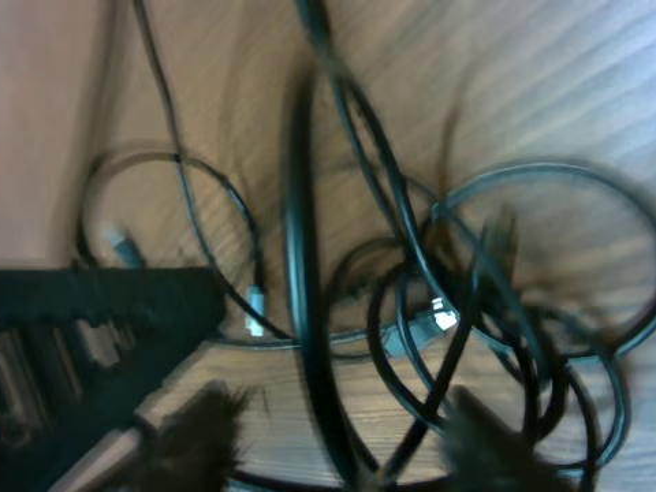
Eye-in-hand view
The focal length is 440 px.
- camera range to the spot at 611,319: 14.8 cm
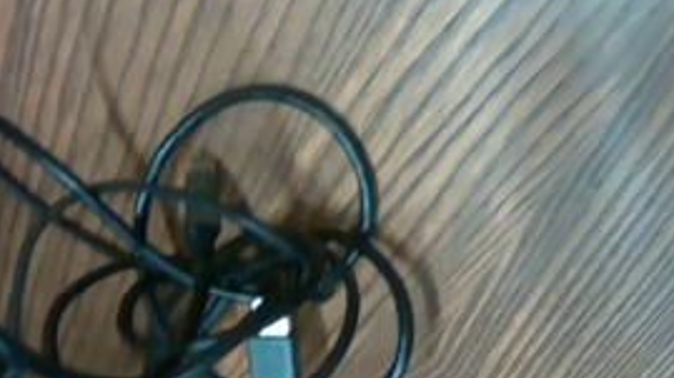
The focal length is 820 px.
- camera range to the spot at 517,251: 25.2 cm
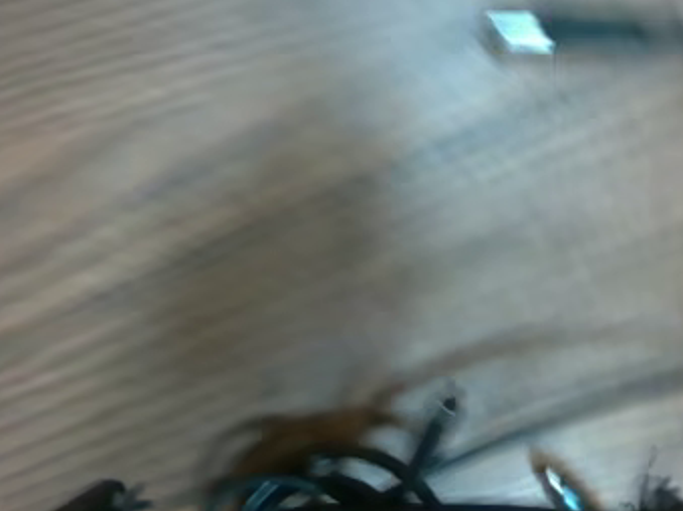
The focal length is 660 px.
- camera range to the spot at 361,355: 20.3 cm
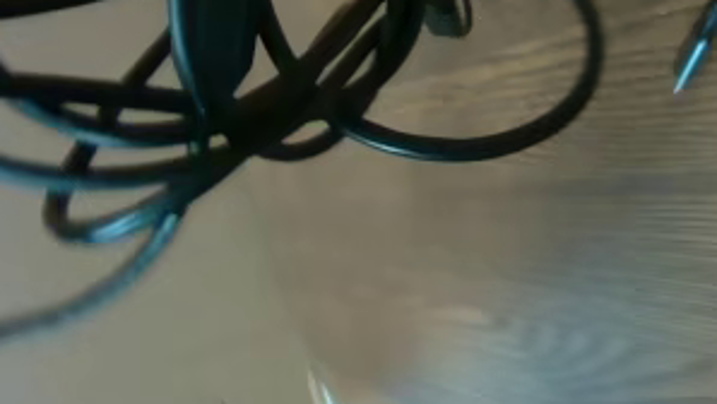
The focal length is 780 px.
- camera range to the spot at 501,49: 40.7 cm
